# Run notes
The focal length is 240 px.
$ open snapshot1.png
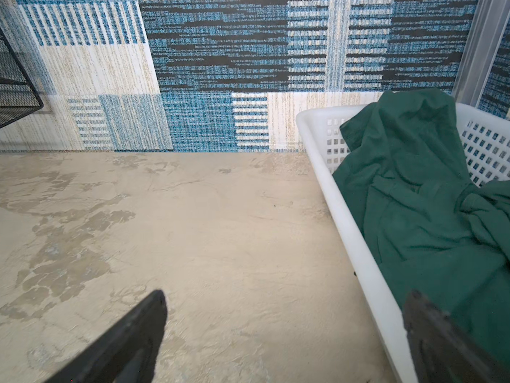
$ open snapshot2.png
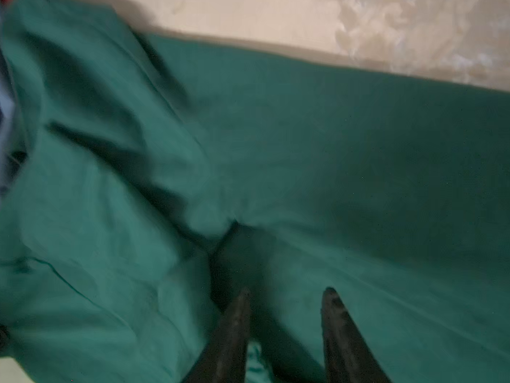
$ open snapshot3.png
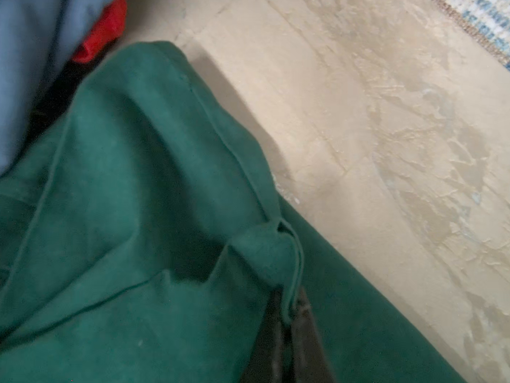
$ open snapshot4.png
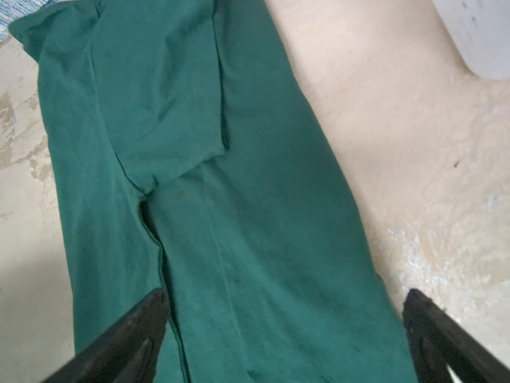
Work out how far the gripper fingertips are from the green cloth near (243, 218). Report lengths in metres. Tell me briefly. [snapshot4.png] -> 0.10 m.
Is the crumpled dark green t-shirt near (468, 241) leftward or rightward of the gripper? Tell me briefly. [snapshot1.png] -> My answer: right.
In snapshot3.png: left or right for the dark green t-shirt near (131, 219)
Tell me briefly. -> Should be left.
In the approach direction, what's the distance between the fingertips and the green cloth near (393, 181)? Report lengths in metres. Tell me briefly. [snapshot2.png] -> 0.05 m.
